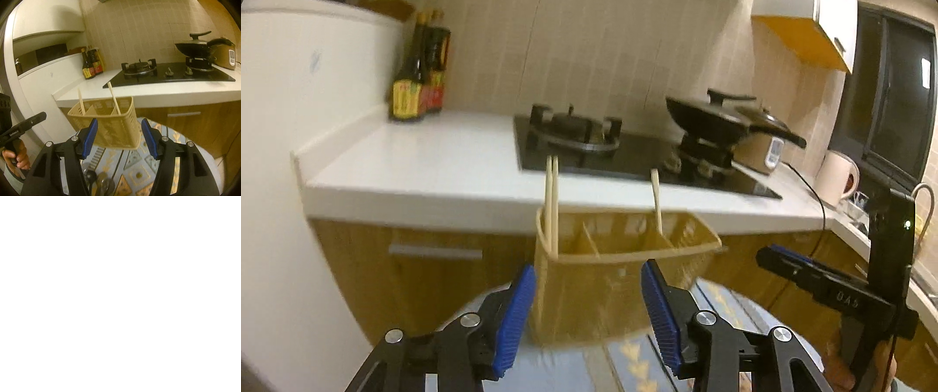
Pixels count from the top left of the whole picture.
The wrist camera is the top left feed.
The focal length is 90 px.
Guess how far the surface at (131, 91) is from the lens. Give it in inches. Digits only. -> 13.2
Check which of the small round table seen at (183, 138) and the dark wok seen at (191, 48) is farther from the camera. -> dark wok
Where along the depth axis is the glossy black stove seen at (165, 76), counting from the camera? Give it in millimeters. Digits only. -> 366
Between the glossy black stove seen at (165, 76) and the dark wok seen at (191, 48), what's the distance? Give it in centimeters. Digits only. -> 25.7
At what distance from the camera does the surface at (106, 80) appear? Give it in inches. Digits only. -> 22.0
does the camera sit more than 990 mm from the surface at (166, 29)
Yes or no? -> No
